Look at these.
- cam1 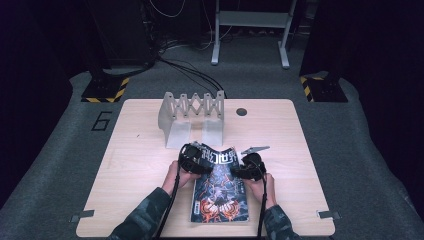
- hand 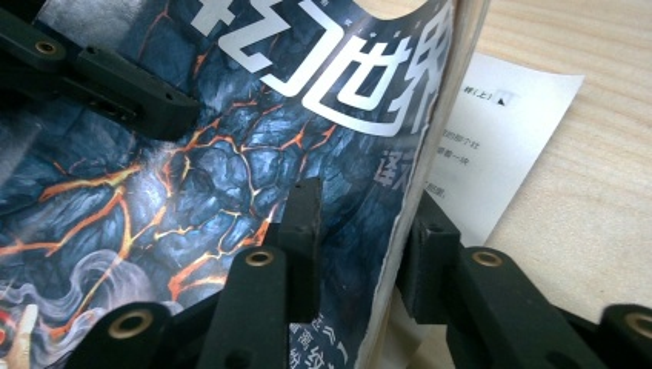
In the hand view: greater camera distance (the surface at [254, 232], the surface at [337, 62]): the surface at [337, 62]
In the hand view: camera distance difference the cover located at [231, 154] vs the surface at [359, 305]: 43 millimeters
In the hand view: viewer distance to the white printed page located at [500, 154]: 121 millimeters
